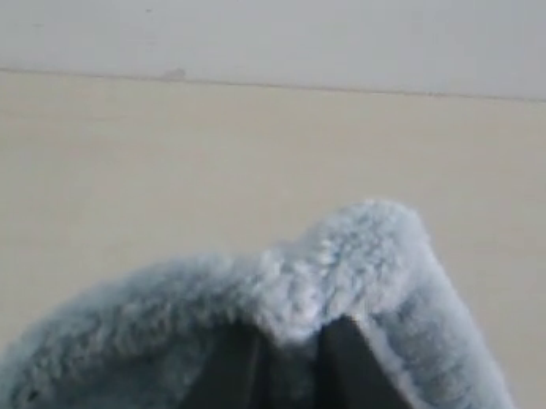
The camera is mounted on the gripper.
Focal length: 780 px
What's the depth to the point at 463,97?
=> Looks like 614 millimeters.
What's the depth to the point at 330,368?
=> Looks like 102 millimeters.
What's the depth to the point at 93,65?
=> Looks like 646 millimeters.
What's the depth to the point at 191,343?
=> Looks like 123 millimeters.
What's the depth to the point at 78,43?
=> Looks like 630 millimeters.
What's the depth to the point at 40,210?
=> Looks like 548 millimeters.
